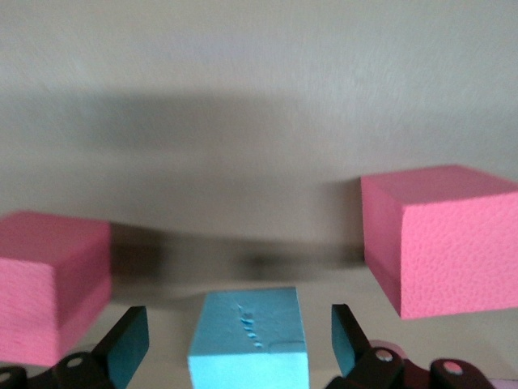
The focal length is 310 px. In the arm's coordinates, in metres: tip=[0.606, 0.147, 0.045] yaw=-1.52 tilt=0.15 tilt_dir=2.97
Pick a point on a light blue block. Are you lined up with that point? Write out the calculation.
Light blue block: at (248, 342)
Spot straight below the gripper: (246, 266)
Gap right in the picture ≈ 0.004 m
Gap up in the picture ≈ -0.020 m
Picture right, in the arm's axes = (cos(yaw), sin(yaw)) = (cos(-1.52), sin(-1.52)) = (0.051, -0.999)
Picture up, in the arm's axes = (-sin(yaw), cos(yaw)) = (0.999, 0.051)
Move = gap right × picture right + gap up × picture up = 0.004 × (0.051, -0.999) + (-0.020) × (0.999, 0.051) = (-0.020, -0.005) m
Target = tip + move = (0.606, 0.147) + (-0.020, -0.005) = (0.586, 0.142) m
Length of the move = √((-0.020)² + (-0.005)²) = 0.021 m
Lined up (within 0.02 m)? 0.021 ≥ 0.02, so no
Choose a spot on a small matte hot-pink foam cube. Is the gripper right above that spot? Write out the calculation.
Small matte hot-pink foam cube: at (441, 224)
Spot straight below the gripper: (246, 266)
Gap right in the picture ≈ 0.093 m
Gap up in the picture ≈ 0.051 m
Picture right, in the arm's axes = (cos(yaw), sin(yaw)) = (cos(-1.52), sin(-1.52)) = (0.051, -0.999)
Picture up, in the arm's axes = (-sin(yaw), cos(yaw)) = (0.999, 0.051)
Move = gap right × picture right + gap up × picture up = 0.093 × (0.051, -0.999) + 0.051 × (0.999, 0.051) = (0.056, -0.090) m
Target = tip + move = (0.606, 0.147) + (0.056, -0.090) = (0.662, 0.057) m
Length of the move = √(0.056² + (-0.090)²) = 0.106 m
Lined up (within 0.02 m)? 0.106 ≥ 0.02, so no
